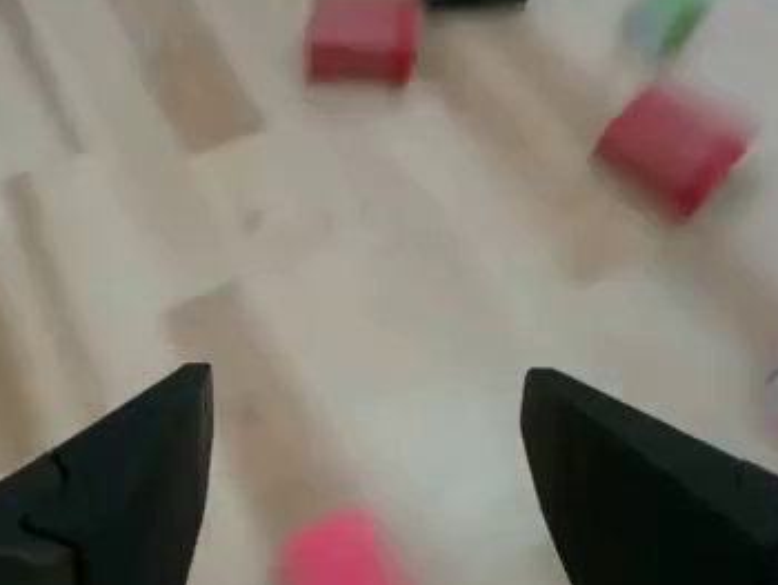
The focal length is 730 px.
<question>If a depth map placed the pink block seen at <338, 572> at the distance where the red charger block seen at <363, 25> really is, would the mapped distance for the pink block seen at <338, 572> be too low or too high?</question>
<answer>too high</answer>
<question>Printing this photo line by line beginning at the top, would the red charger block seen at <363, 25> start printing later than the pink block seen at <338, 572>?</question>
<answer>no</answer>
